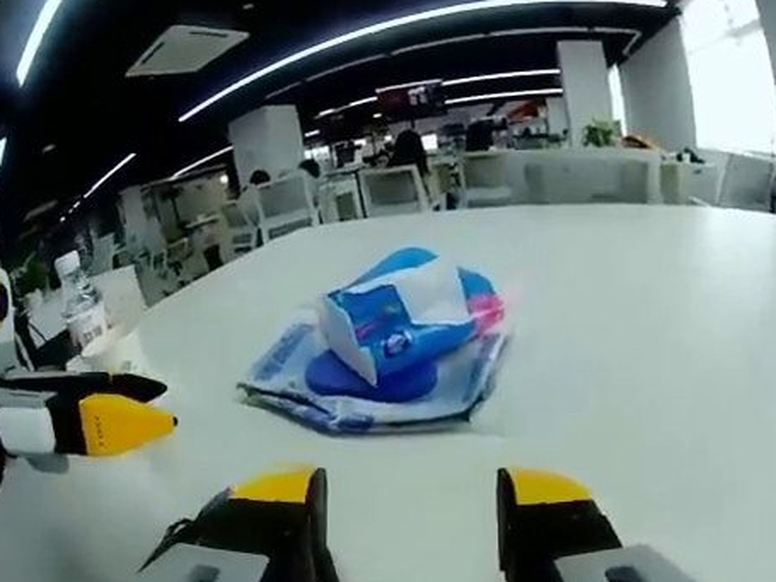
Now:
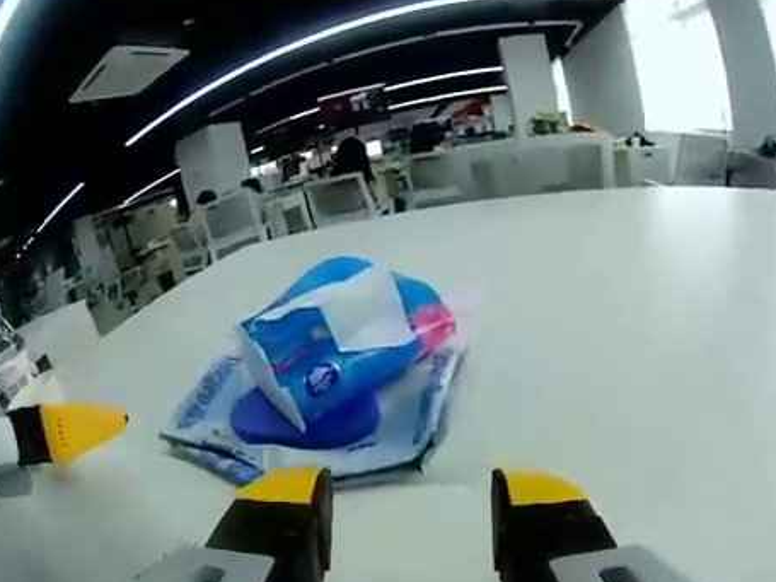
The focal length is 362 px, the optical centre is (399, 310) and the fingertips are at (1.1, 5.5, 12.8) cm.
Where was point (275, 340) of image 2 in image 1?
[357, 310]
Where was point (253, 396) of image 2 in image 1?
[327, 357]
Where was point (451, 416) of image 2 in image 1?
[497, 383]
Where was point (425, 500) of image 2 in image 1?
[470, 447]
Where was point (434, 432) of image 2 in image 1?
[482, 391]
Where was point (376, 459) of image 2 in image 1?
[432, 411]
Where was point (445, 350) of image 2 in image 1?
[494, 333]
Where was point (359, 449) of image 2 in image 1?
[418, 403]
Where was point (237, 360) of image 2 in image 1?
[311, 328]
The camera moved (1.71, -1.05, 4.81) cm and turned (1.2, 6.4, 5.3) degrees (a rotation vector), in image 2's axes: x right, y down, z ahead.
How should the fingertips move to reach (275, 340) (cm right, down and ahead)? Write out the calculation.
Same point in image 1: (357, 310)
Lens distortion: too large to triangulate
Depth by eye ≈ 23.3 cm
Right of the camera ≈ -8.4 cm
Down from the camera ≈ 2.0 cm
Offset = (right, down, depth) - fingertips = (-8.4, 2.0, 23.3) - (1.1, 5.5, 12.8) = (-9.5, -3.5, 10.5) cm
If I closed now, would that point be between the fingertips? no
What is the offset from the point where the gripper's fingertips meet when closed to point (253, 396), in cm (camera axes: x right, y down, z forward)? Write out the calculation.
Same point in image 1: (327, 357)
Lens distortion: too large to triangulate
Depth by eye ≈ 26.8 cm
Right of the camera ≈ -11.8 cm
Down from the camera ≈ 6.9 cm
Offset = (right, down, depth) - fingertips = (-11.8, 6.9, 26.8) - (1.1, 5.5, 12.8) = (-12.9, 1.4, 14.0) cm
If I closed now, would that point be between the fingertips? no
